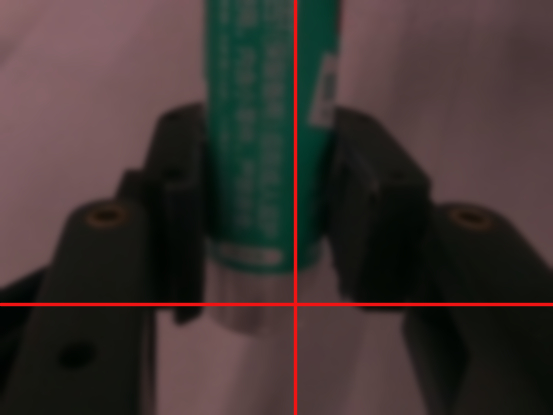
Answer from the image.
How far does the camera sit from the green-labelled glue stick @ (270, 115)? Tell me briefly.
Maybe 8.4 cm.
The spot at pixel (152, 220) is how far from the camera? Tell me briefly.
Approximately 7.6 cm.
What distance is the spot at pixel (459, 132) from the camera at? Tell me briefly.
18.3 cm.
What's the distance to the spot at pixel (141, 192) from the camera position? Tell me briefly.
Maybe 7.8 cm.
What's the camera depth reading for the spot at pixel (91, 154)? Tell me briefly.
Estimated at 18.0 cm.
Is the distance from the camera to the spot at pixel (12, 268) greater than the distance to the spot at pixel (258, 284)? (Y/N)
Y
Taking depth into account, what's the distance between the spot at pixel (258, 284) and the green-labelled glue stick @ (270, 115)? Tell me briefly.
Roughly 3.2 cm in a straight line.
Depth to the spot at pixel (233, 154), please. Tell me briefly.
8.7 cm from the camera.
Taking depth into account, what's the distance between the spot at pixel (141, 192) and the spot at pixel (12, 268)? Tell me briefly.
Roughly 10.8 cm.
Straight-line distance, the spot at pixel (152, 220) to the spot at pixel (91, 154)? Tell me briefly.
The distance is about 11.9 cm.
